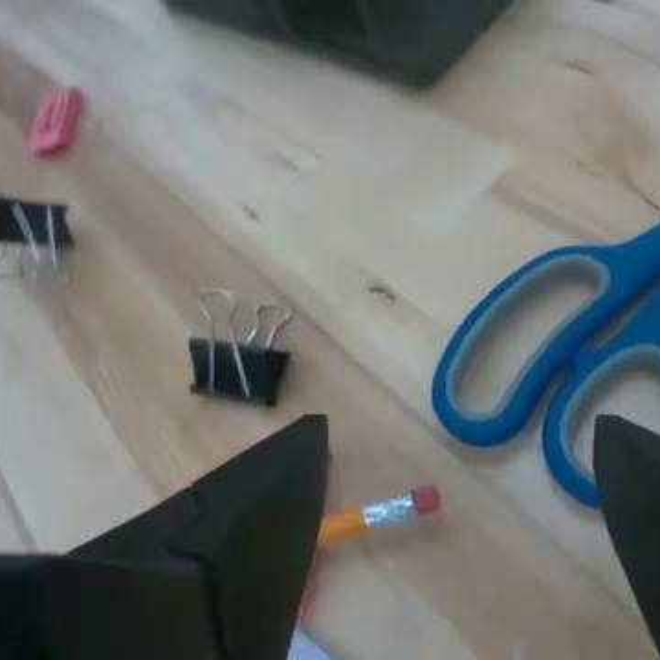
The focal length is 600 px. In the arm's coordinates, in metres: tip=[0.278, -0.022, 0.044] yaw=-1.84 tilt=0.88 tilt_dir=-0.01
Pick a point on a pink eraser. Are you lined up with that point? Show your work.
Pink eraser: pixel (59, 109)
Spot straight below the gripper: (510, 502)
Error right in the image ≈ -0.225 m
Error up in the image ≈ 0.220 m
Image right, in the arm's axes = (cos(yaw), sin(yaw)) = (cos(-1.84), sin(-1.84)) = (-0.266, -0.964)
Image up, in the arm's axes = (-sin(yaw), cos(yaw)) = (0.964, -0.266)
Move = error right × image right + error up × image up = -0.225 × (-0.266, -0.964) + 0.220 × (0.964, -0.266) = (0.272, 0.158) m
Target = tip + move = (0.278, -0.022) + (0.272, 0.158) = (0.550, 0.136) m
Distance to move = √(0.272² + 0.158²) = 0.315 m
Lined up (within 0.02 m)? 0.315 ≥ 0.02, so no
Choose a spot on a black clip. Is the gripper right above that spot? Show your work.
Black clip: pixel (26, 226)
Spot straight below the gripper: (510, 502)
Error right in the image ≈ -0.194 m
Error up in the image ≈ 0.123 m
Image right, in the arm's axes = (cos(yaw), sin(yaw)) = (cos(-1.84), sin(-1.84)) = (-0.266, -0.964)
Image up, in the arm's axes = (-sin(yaw), cos(yaw)) = (0.964, -0.266)
Move = error right × image right + error up × image up = -0.194 × (-0.266, -0.964) + 0.123 × (0.964, -0.266) = (0.170, 0.154) m
Target = tip + move = (0.278, -0.022) + (0.170, 0.154) = (0.448, 0.132) m
Distance to move = √(0.170² + 0.154²) = 0.229 m
Lined up (within 0.02 m)? 0.229 ≥ 0.02, so no
